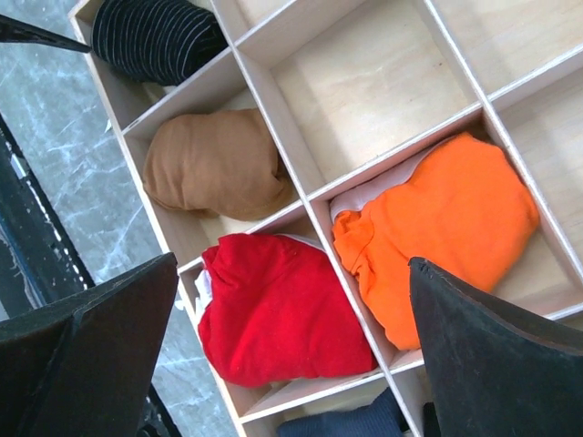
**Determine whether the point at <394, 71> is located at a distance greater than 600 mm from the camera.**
no

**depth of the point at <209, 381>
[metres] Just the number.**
0.331

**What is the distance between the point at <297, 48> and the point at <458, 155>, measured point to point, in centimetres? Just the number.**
14.5

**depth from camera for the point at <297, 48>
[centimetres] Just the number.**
28.3

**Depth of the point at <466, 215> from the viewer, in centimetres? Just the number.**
20.0

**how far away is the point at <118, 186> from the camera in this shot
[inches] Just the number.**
14.4

